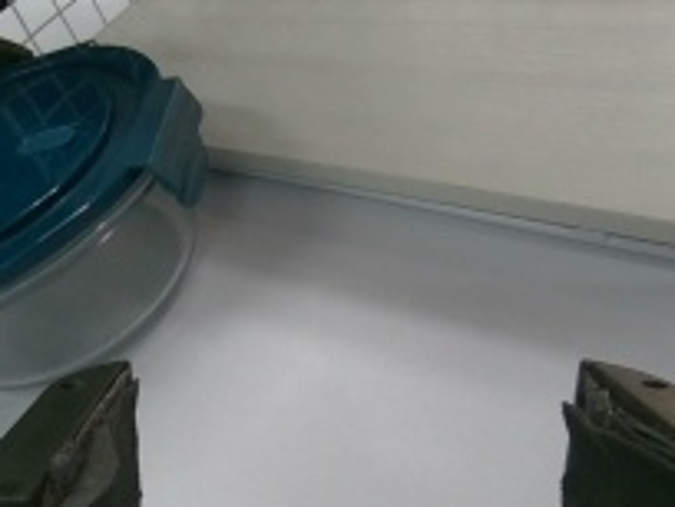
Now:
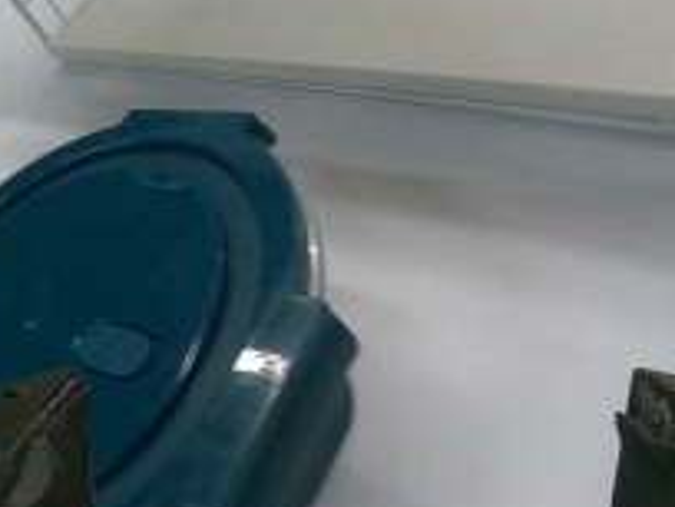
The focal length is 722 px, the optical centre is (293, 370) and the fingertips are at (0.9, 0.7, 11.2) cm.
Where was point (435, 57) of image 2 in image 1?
[384, 157]
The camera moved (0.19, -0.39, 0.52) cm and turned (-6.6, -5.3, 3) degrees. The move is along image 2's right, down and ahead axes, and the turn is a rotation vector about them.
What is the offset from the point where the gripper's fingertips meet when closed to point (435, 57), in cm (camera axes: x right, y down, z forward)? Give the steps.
Match in image 1: (384, 157)
Lens distortion: small
Corrected for the turn = (384, 157) rotated by (6.6, 5.3, -3) degrees = (444, 52)
Shift in x = 444 - 435 = 9 px, too small to triangulate
Depth: about 25.6 cm
Right of the camera = (x - centre x) * depth / focal length = (435 - 293) * 25.6 / 722 = 5.0 cm
Down from the camera = (y - centre y) * depth / focal length = (57 - 370) * 25.6 / 722 = -11.1 cm
Offset = (right, down, depth) - fingertips = (5.0, -11.1, 25.6) - (0.9, 0.7, 11.2) = (4.1, -11.8, 14.4) cm
If I closed now, would that point be between the fingertips? no
